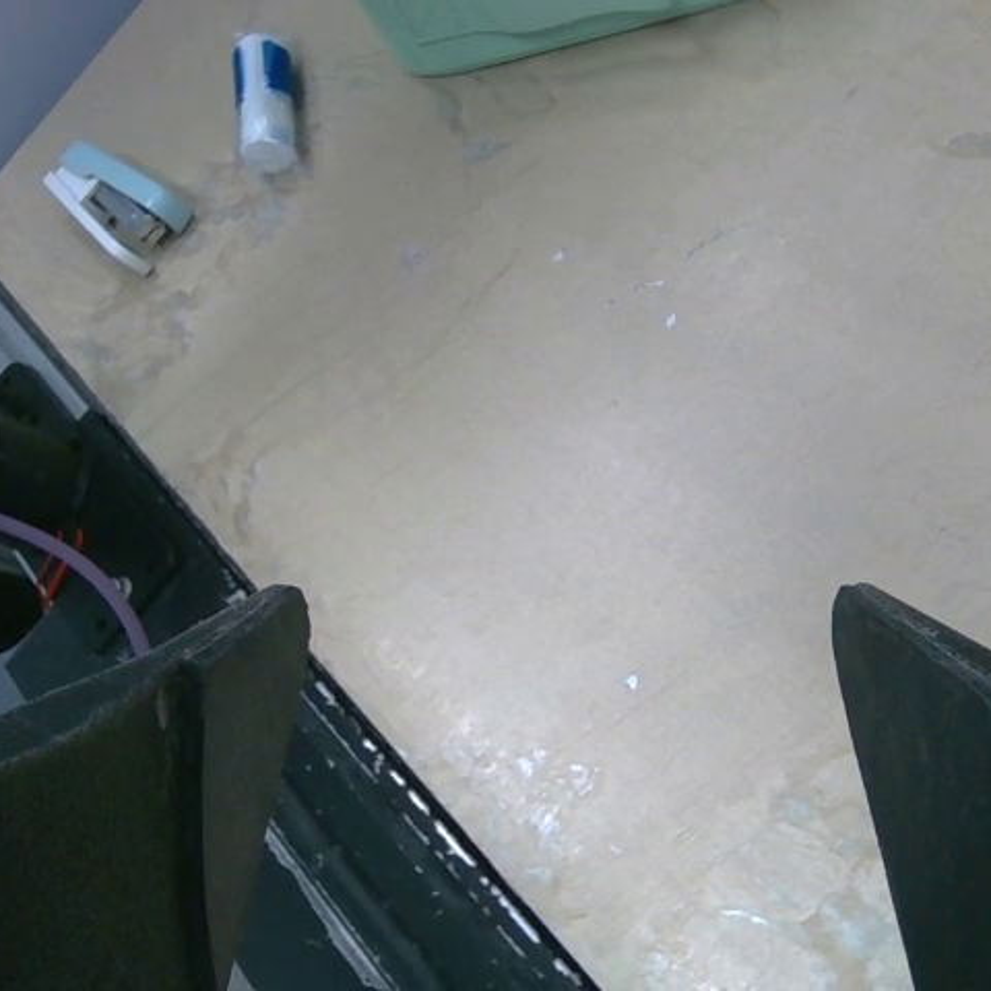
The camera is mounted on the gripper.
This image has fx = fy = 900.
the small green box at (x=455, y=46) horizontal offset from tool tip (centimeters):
left by 6.4
